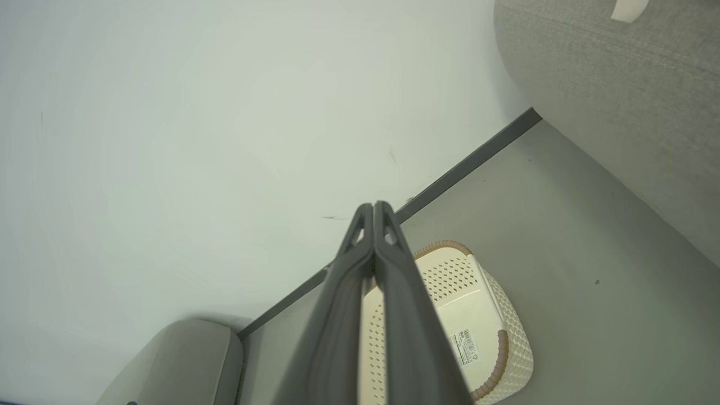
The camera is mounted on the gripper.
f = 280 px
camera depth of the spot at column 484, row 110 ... 0.590 m
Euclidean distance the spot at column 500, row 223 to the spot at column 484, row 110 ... 0.242 m
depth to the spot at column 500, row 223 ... 0.556 m
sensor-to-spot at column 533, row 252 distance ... 0.479 m
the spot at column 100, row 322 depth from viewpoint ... 1.054 m
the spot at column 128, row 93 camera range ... 0.474 m
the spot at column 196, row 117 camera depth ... 0.531 m
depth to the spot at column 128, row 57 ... 0.434 m
